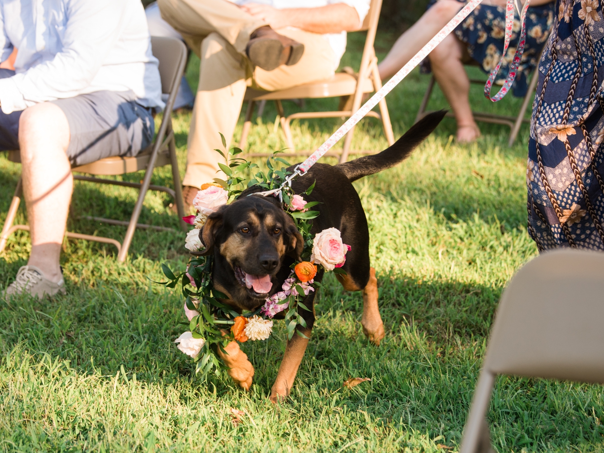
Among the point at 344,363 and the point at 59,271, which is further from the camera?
the point at 59,271

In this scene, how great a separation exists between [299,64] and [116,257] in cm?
181

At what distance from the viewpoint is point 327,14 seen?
4.24 metres

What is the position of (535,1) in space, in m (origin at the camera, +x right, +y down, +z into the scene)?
(1.88, -1.81, 4.93)

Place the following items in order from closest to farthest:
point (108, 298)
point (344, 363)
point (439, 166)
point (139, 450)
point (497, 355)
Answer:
point (497, 355)
point (139, 450)
point (344, 363)
point (108, 298)
point (439, 166)

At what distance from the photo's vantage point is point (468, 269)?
3432mm

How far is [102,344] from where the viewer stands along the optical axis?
2.65 meters

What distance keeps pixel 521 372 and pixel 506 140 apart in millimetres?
4815

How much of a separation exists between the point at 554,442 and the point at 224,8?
3199 mm

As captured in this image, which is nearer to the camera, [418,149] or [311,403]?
[311,403]

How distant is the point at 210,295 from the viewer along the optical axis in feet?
7.40

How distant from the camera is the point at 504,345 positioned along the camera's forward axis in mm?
1238

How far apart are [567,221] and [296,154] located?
9.19 feet

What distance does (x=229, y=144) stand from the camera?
4857mm

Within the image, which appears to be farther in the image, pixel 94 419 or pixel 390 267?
pixel 390 267

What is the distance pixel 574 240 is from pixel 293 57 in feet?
6.87

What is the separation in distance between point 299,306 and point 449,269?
1.47 meters

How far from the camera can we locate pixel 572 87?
227 centimetres

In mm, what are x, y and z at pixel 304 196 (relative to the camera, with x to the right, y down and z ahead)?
(11, -118, 2404)

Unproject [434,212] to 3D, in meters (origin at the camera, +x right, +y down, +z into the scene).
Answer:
(0.90, -0.10, 4.17)

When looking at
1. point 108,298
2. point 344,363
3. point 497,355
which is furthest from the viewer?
point 108,298

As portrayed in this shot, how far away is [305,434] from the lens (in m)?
2.04

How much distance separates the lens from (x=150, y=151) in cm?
377
